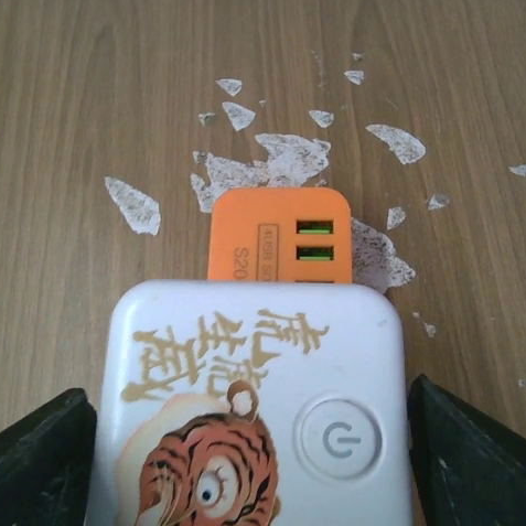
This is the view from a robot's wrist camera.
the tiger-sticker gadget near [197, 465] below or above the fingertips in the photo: below
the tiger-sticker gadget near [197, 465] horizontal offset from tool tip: left: 0.01 m
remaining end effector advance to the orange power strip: 0.07 m
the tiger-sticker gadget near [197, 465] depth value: 0.07 m
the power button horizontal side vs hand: right
